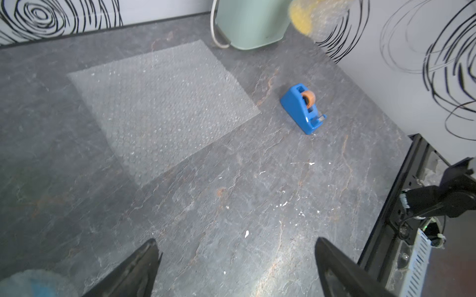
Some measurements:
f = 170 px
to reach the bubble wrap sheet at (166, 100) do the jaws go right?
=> No.
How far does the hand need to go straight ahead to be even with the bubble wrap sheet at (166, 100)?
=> Around 29 centimeters forward.
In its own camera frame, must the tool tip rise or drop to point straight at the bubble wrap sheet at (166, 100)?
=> Up, in the image.
